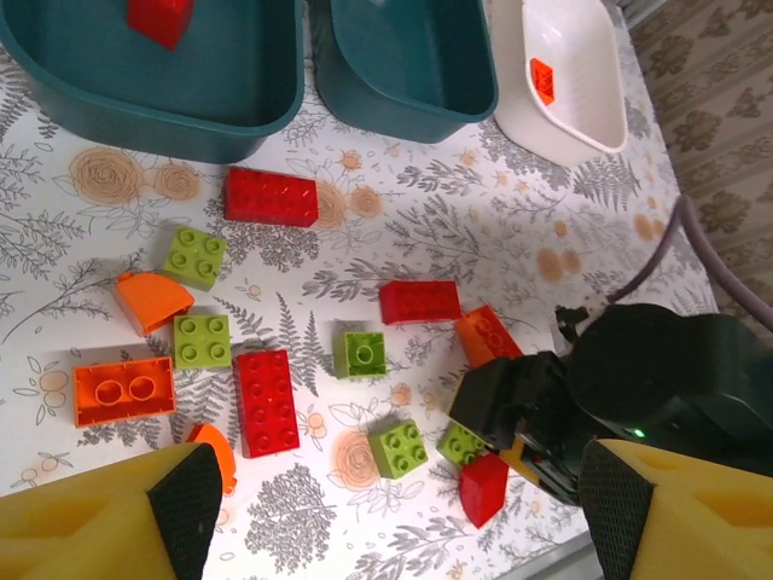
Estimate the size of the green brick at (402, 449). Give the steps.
True span ≈ 3.6 cm
Opposite edges: (374, 459), (422, 442)
Span in pixels = sqrt((422 - 374)^2 + (459 - 442)^2) = 51 px
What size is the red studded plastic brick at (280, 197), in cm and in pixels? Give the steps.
True span ≈ 6.5 cm
Opposite edges: (225, 192), (317, 201)
Span in pixels = sqrt((317 - 225)^2 + (201 - 192)^2) = 92 px
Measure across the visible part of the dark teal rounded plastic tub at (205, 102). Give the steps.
True span ≈ 14.8 cm
Opposite edges: (30, 82), (302, 82)
Span in pixels = 302 - 30 = 272 px
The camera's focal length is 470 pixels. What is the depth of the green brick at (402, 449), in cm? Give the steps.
Depth = focal length * true span / span in pixels = 470 * 3.6 / 51 = 33.2 cm
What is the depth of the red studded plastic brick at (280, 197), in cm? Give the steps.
Depth = focal length * true span / span in pixels = 470 * 6.5 / 92 = 33.2 cm
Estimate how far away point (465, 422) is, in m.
0.32
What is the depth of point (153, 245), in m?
0.30
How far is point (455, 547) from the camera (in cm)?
35.6
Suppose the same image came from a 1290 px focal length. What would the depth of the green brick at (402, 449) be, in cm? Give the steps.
Depth = focal length * true span / span in pixels = 1290 * 3.6 / 51 = 91.1 cm
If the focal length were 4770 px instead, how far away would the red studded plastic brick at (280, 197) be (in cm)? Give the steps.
Depth = focal length * true span / span in pixels = 4770 * 6.5 / 92 = 337.0 cm
